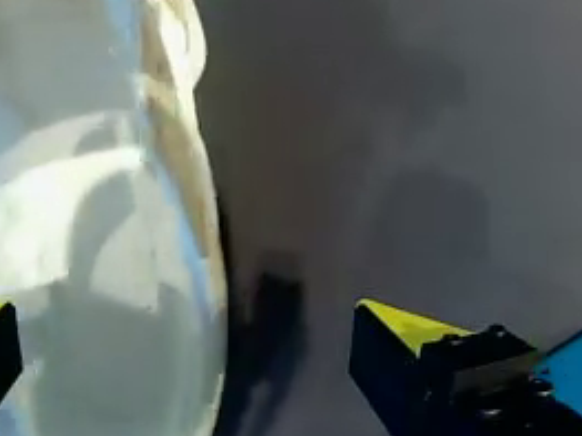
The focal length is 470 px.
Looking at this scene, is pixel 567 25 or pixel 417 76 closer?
pixel 417 76

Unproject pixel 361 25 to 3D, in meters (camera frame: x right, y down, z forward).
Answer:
(0.041, -0.099, 0.230)

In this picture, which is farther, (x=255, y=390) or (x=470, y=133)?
(x=470, y=133)

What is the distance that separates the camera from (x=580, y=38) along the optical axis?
287 mm

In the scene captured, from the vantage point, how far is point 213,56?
8.23 inches

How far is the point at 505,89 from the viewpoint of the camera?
0.261 m

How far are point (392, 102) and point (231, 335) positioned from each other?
14.2 centimetres

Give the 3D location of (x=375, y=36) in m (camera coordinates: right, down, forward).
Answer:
(0.048, -0.094, 0.233)

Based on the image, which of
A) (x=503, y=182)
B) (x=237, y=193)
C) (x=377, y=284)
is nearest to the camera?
(x=237, y=193)

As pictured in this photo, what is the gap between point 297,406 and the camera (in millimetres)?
231

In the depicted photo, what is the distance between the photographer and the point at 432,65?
24.4 cm

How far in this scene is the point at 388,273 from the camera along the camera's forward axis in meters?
0.241

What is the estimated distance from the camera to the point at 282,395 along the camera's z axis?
0.748ft

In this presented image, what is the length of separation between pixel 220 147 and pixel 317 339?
0.107 meters

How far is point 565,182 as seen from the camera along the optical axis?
0.281 metres

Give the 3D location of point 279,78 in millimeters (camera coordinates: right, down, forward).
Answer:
(-4, -67, 218)

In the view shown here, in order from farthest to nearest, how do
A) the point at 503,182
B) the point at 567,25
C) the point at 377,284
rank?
the point at 567,25
the point at 503,182
the point at 377,284

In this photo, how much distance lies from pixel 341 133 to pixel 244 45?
0.212ft

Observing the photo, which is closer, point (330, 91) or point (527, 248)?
point (330, 91)

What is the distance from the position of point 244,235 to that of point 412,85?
0.120m

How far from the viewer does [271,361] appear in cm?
22.5

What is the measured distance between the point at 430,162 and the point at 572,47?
0.166 meters

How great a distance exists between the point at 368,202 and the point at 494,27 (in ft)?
0.470
